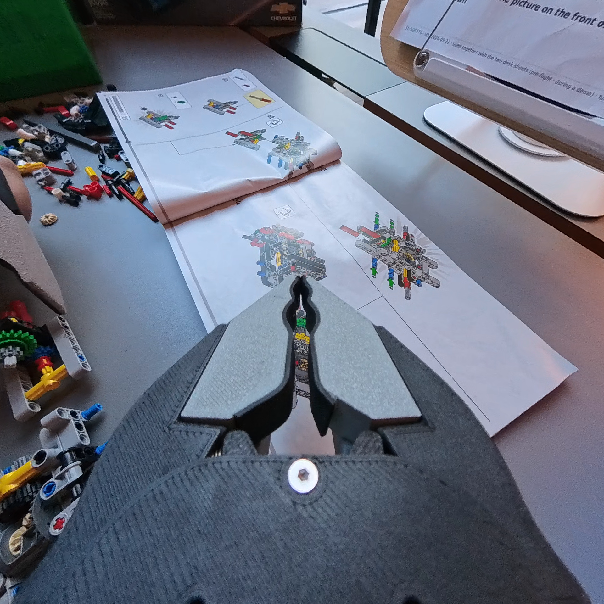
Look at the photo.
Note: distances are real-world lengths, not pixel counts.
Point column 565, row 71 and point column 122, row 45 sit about 61 centimeters from each other.
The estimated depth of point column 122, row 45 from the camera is 42 centimeters.
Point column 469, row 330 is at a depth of 18 centimeters.
